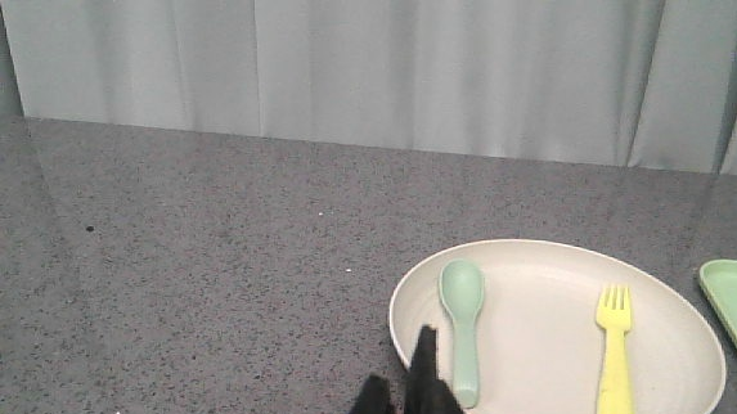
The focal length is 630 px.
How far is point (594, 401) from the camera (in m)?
0.414
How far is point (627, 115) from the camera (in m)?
0.725
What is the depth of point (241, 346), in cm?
44.0
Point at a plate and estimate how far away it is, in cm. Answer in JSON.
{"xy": [538, 333], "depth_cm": 46.8}
